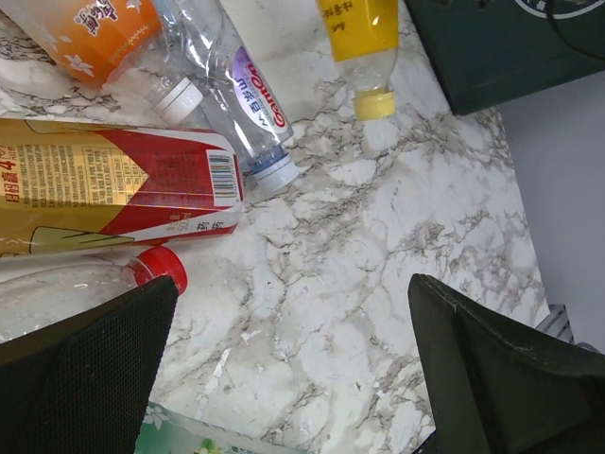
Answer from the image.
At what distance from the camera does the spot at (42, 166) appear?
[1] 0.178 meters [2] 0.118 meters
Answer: 1
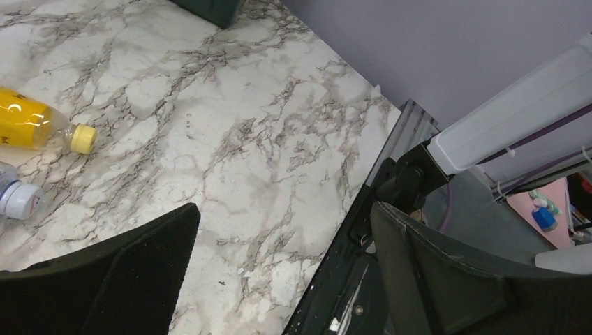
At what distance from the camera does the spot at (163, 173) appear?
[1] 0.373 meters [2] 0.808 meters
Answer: 1
